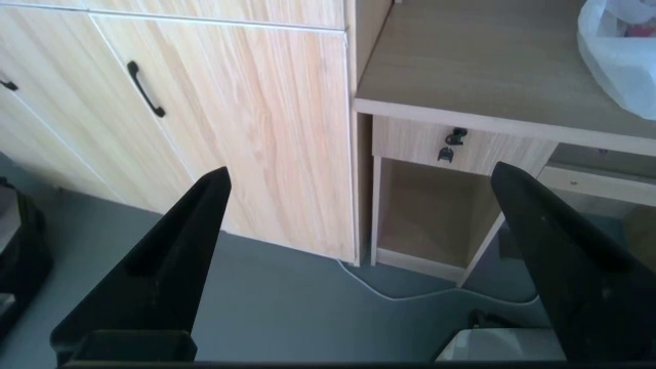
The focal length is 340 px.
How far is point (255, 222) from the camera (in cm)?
98.2
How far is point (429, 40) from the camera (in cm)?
62.2
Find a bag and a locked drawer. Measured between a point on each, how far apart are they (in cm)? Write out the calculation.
Bag: at (618, 54), depth ≈ 46.5 cm
Locked drawer: at (420, 142), depth ≈ 58.2 cm
Difference across the image ≈ 26.6 cm
Depth difference = 58.2 − 46.5 = 11.7 cm
Total distance = √(difference across the image² + depth difference²) = √(26.6² + 11.7²) = 29.1 cm
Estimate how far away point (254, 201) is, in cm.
88.5
